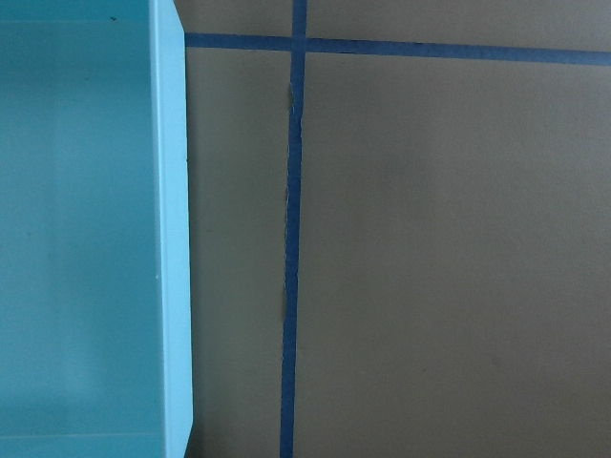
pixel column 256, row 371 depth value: 338 mm.
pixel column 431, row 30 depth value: 333 mm.
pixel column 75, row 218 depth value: 323 mm.
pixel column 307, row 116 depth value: 331 mm.
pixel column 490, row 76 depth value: 337 mm.
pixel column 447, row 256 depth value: 342 mm.
